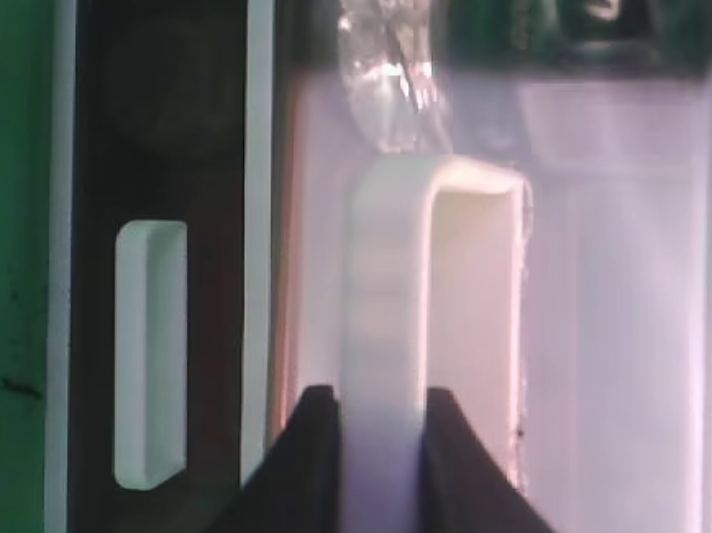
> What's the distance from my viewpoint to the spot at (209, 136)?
About 0.282 metres
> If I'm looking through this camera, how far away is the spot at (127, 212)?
About 0.293 metres
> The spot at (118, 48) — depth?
About 0.295 metres
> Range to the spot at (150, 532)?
About 0.296 metres
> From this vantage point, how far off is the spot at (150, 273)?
About 0.265 metres
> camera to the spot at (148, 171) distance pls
About 0.290 metres
